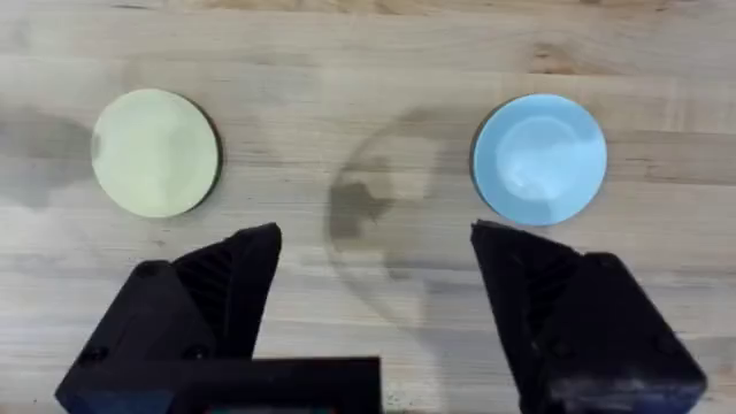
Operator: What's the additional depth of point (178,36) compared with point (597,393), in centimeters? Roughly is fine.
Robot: I'd say 27 cm.
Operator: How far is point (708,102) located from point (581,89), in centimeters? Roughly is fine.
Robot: Roughly 11 cm.
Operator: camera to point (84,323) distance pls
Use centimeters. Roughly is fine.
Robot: I'd say 40 cm.
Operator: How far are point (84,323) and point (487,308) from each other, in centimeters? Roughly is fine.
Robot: It comes to 39 cm.
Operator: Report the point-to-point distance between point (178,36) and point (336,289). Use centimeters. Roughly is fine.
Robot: My estimate is 27 cm.
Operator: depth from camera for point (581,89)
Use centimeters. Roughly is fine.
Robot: Approximately 37 cm.
